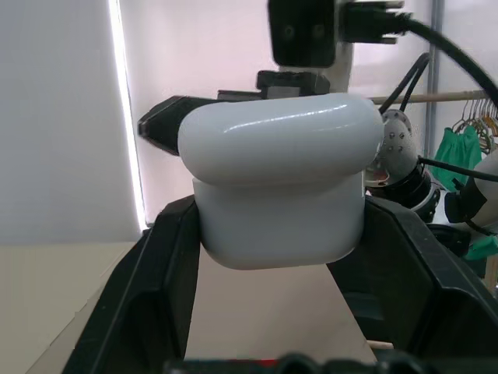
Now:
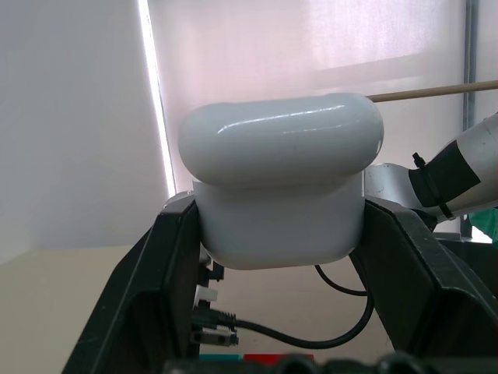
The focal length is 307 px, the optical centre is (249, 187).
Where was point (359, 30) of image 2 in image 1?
hidden
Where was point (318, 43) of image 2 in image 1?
hidden
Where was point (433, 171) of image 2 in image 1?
moved
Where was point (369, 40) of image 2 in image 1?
hidden
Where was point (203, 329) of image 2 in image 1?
hidden
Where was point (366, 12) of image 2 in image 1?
hidden
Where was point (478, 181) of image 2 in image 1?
moved
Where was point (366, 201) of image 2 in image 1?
on the gripper
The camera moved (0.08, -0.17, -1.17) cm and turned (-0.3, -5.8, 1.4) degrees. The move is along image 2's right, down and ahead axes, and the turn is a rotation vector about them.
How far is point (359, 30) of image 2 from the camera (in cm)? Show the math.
Match in image 1: hidden, so can't triangulate
Estimated depth: about 94.2 cm
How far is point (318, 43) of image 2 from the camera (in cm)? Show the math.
Match in image 1: hidden, so can't triangulate
Estimated depth: about 96.9 cm
